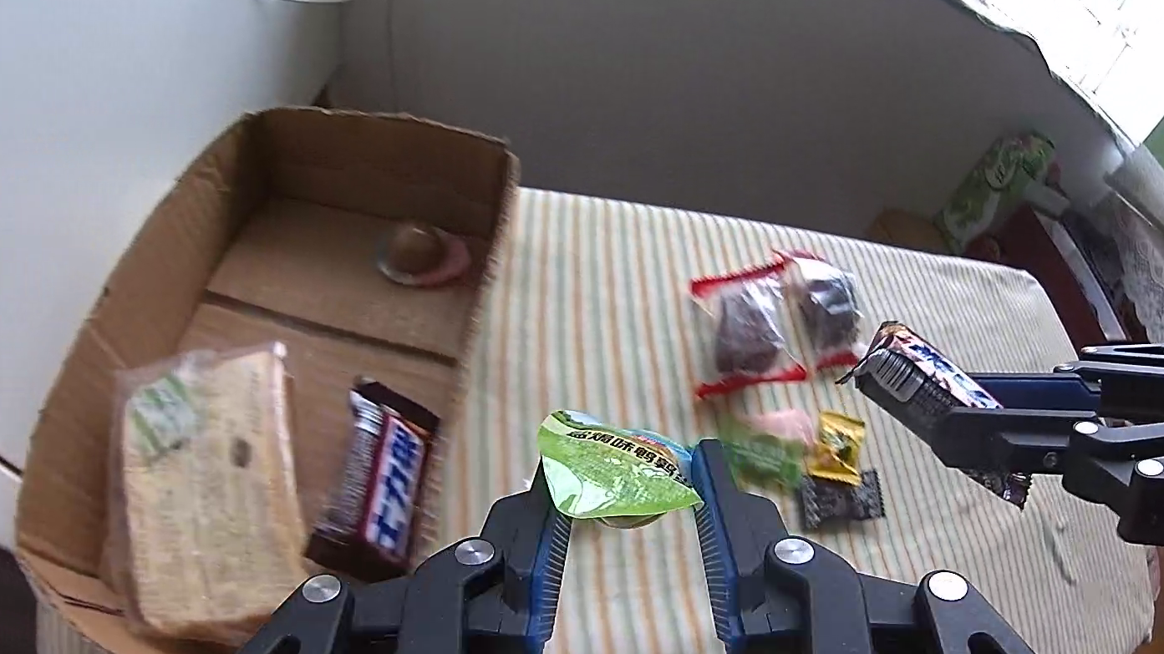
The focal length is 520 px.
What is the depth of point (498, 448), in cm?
21.3
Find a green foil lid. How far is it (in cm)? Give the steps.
Location: (612, 472)
Edge pixels: (540, 456), (701, 498)
Size in pixels = √((701 − 540)² + (498 − 456)²) = 166 px
Real size ≈ 3.2 cm
Distance from the camera = focal length × real size ÷ size in pixels = 520 × 3.2 ÷ 166 = 10.0 cm
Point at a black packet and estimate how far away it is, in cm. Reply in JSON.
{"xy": [839, 498], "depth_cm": 23.4}
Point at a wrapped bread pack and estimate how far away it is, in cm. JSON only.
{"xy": [203, 484], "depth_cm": 12.7}
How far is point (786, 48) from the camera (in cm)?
61.1
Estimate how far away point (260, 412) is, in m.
0.152
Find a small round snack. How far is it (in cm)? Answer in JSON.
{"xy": [418, 255], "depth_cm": 23.7}
